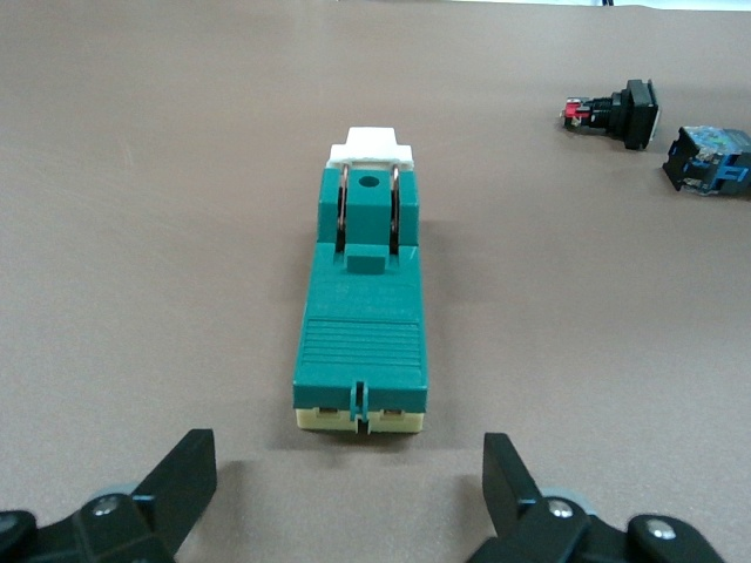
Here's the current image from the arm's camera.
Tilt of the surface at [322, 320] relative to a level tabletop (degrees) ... 3°
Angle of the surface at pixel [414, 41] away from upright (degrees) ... 90°
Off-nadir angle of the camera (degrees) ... 46°
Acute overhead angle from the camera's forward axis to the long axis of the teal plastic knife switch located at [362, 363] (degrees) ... 1°
